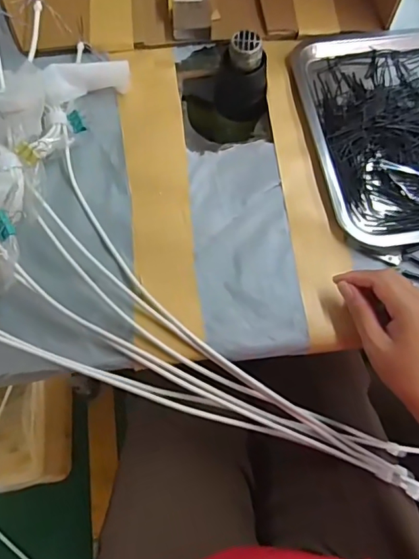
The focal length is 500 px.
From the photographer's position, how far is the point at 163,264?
0.514 meters

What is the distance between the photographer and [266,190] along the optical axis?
0.542 m

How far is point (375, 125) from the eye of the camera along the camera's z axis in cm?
56.0

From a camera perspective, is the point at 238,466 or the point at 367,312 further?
the point at 238,466

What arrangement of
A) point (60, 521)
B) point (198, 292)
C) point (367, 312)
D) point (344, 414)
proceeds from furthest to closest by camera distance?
point (60, 521) > point (344, 414) > point (198, 292) > point (367, 312)

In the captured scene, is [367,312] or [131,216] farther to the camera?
[131,216]

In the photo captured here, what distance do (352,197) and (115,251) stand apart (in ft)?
0.871

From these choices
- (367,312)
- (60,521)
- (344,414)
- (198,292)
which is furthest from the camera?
(60,521)

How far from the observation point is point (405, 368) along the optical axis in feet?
1.435

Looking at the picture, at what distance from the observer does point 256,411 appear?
486 millimetres

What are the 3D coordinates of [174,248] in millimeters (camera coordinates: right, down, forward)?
(-35, -34, 518)

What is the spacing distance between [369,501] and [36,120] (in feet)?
1.677

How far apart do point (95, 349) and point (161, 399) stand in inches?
3.12

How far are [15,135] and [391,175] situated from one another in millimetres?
402

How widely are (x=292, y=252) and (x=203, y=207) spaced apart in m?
0.107

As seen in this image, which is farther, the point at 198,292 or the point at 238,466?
the point at 238,466

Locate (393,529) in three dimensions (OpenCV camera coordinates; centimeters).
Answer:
(18.5, 24.7, 51.7)

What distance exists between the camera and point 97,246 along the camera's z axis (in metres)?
0.517

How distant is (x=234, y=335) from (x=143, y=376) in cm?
9.4

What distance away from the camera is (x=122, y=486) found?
557 millimetres

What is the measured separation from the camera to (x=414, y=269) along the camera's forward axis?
51.0 cm

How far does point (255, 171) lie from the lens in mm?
550

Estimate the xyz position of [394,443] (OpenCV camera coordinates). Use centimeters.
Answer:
(20.7, 18.0, 57.0)
